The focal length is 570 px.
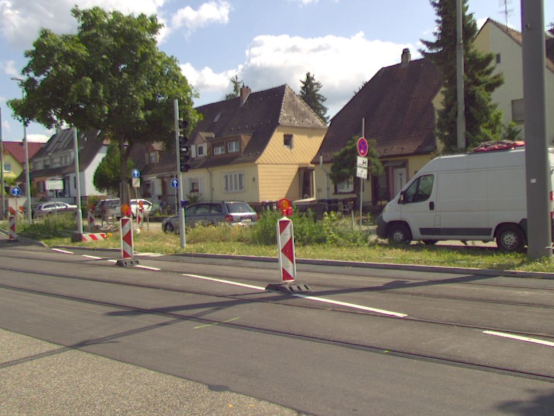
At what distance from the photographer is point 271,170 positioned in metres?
40.8

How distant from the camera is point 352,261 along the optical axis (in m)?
12.9

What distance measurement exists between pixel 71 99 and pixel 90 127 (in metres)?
1.68

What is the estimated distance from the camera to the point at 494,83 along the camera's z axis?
2284 centimetres

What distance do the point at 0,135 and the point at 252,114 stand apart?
3317cm

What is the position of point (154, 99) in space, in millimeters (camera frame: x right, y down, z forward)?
(-5694, -4881, 26549)

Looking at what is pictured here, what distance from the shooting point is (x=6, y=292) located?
38.5 feet

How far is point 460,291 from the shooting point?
9.34 meters

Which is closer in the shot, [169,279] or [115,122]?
[169,279]

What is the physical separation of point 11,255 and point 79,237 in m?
5.50

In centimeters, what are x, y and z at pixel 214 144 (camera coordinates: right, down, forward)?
(-511, -508, 4665)

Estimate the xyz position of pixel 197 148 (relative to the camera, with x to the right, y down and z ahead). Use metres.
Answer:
(-6.45, -4.66, 46.51)

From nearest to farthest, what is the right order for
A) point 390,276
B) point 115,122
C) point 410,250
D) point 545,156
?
point 545,156 → point 390,276 → point 410,250 → point 115,122

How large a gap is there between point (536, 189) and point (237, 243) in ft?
29.5

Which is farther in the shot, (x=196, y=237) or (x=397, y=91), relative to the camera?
(x=397, y=91)

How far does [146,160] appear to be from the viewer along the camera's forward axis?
52.5 metres

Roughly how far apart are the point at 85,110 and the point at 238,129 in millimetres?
20630

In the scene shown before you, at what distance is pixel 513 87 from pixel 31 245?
76.5ft

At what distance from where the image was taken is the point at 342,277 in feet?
38.5

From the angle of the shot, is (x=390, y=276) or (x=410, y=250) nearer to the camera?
(x=390, y=276)

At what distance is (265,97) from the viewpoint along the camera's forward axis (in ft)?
150

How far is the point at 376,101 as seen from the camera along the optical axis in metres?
36.0

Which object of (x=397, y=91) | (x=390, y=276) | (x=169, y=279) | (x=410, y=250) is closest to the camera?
(x=390, y=276)
